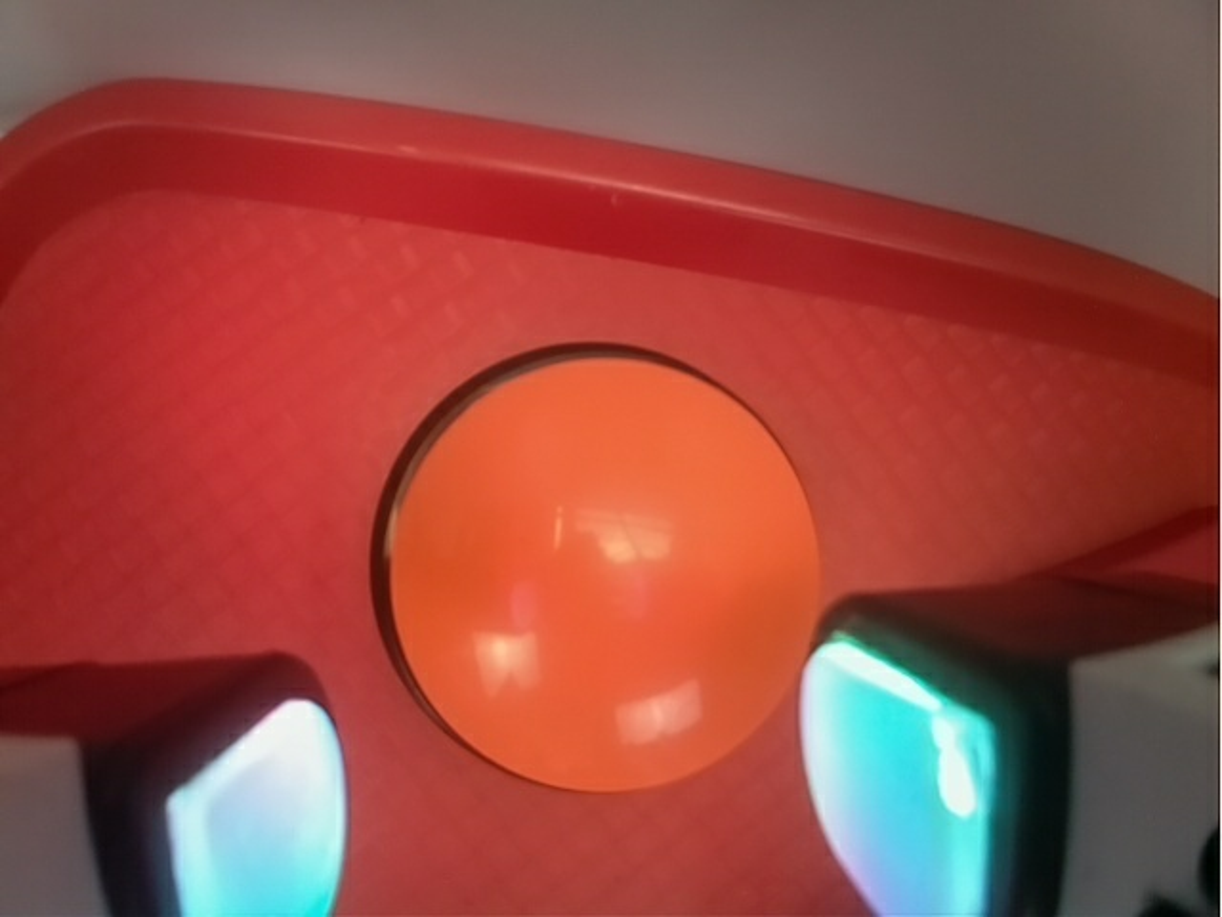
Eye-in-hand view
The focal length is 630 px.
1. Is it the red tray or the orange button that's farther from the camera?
The red tray.
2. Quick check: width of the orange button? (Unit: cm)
7.1 centimeters.
